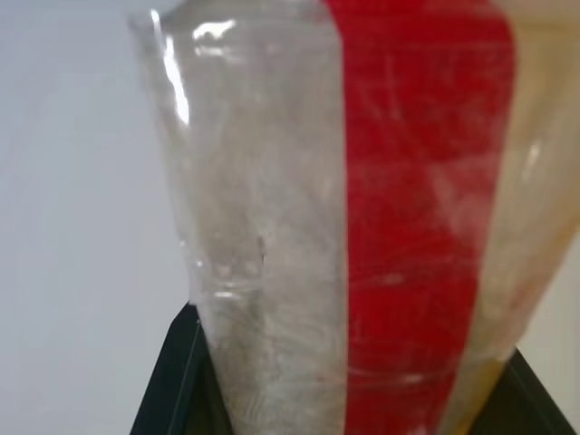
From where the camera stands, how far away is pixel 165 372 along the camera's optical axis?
0.062 meters

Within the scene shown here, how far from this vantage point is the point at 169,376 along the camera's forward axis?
6.1cm

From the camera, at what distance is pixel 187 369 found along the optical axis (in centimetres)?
6.2

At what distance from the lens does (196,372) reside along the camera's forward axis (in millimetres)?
63

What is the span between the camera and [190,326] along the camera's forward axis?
2.69 inches

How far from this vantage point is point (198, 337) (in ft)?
0.217

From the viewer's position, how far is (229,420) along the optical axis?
0.237 feet

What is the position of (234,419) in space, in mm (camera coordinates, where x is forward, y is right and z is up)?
(72, -12, -41)

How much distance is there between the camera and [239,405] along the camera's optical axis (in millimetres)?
72

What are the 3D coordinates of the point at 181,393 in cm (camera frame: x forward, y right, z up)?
(5.9, -1.9, -2.9)

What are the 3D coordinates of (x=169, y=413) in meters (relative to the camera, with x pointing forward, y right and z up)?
(0.058, -0.020, -0.032)

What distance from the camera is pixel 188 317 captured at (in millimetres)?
71
